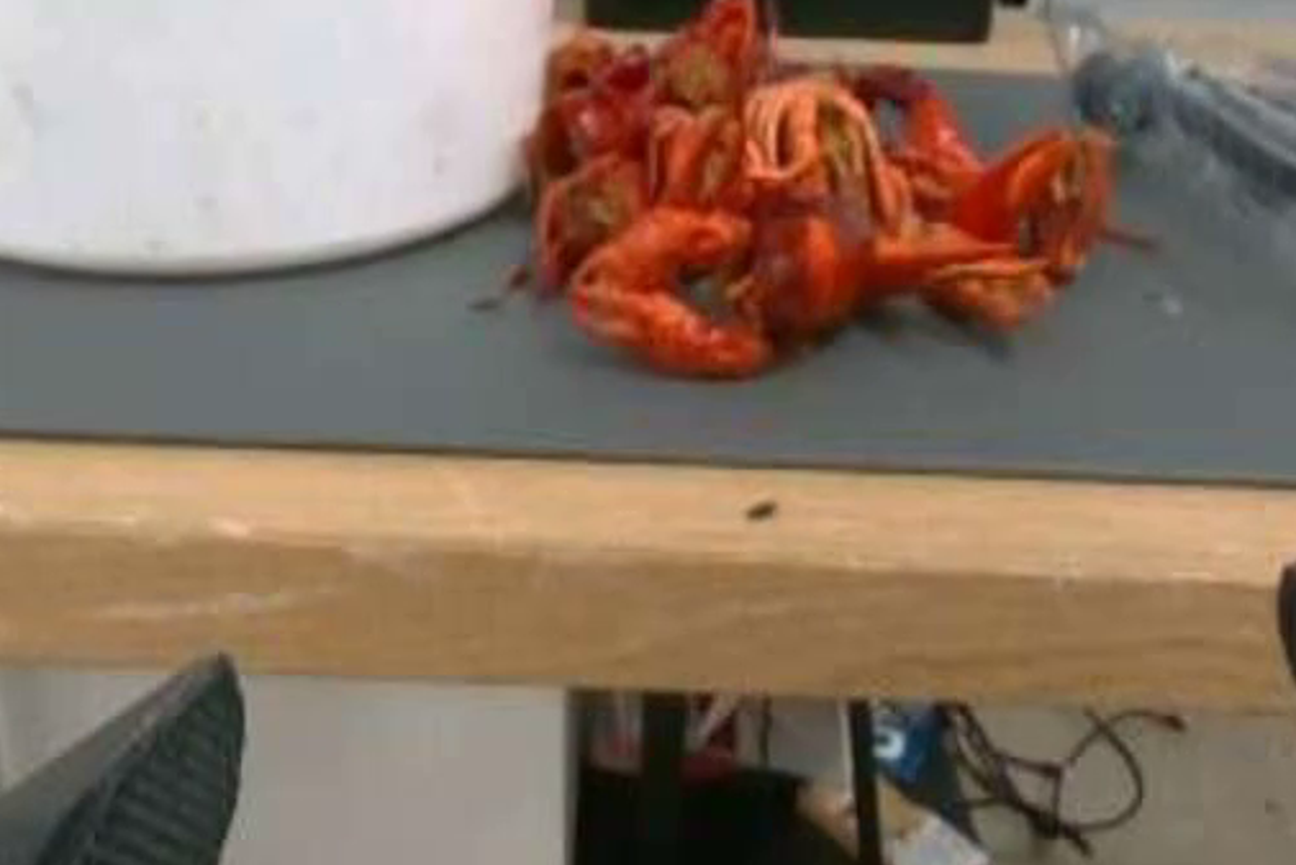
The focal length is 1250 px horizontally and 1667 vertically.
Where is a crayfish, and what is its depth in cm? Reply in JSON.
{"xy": [722, 201], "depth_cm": 28.6}
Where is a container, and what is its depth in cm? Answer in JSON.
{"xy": [183, 14], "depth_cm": 28.5}
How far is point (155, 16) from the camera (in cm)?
28.4
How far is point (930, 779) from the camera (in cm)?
138.5
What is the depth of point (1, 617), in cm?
22.7
